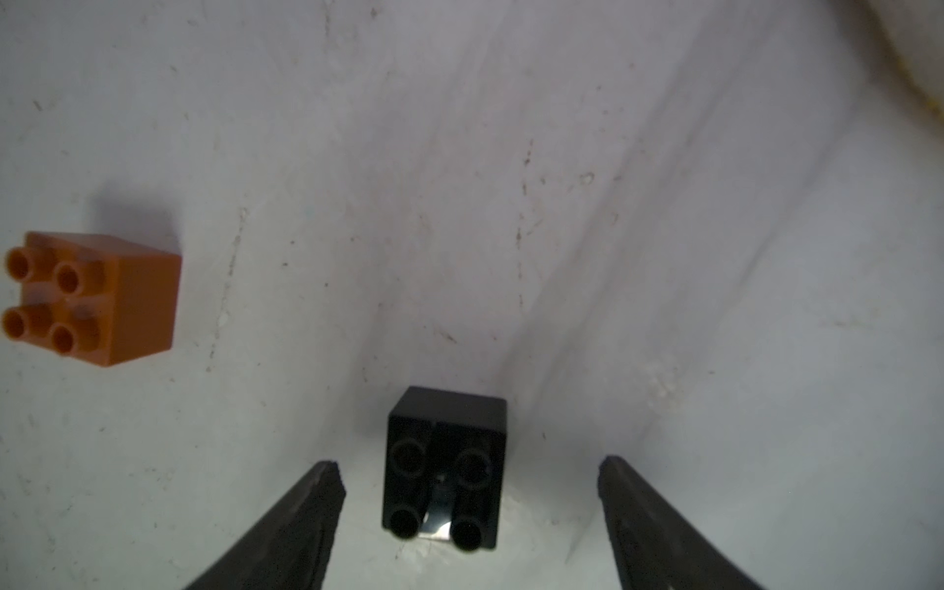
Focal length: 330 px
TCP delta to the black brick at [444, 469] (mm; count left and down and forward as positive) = (+6, -10, -5)
